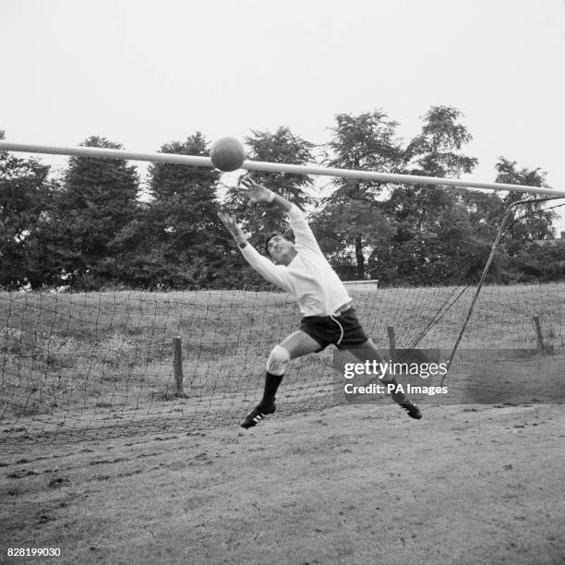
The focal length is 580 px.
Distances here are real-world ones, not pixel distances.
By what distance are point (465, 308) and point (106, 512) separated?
47.8 feet

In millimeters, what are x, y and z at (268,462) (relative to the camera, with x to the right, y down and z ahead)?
(-161, 2029, 6535)

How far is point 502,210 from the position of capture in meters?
20.3

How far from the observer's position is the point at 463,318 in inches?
666

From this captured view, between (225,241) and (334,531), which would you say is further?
(225,241)

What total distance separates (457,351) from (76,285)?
1722cm

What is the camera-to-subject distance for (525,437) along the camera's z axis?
7137mm

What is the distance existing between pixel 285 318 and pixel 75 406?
7395mm

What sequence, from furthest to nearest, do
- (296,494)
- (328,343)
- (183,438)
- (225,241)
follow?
1. (225,241)
2. (183,438)
3. (296,494)
4. (328,343)

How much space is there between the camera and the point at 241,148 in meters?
4.04

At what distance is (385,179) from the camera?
5512 mm

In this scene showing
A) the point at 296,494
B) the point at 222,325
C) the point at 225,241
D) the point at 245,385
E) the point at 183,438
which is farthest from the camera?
the point at 225,241

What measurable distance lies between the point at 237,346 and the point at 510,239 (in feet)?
37.7

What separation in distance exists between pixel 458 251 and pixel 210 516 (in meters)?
14.1

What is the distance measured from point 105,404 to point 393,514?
20.1 feet

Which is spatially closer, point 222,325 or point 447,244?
point 222,325

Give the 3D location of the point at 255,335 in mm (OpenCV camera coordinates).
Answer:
(-709, 1382, 15141)

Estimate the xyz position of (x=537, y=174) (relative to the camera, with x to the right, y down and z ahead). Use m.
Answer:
(14.20, -6.03, 32.34)

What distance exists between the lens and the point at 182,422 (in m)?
8.62

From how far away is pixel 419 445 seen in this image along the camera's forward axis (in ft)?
22.9

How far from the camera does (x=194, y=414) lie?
9039 mm

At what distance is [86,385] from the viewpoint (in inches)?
442

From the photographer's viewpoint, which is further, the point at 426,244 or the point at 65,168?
the point at 65,168
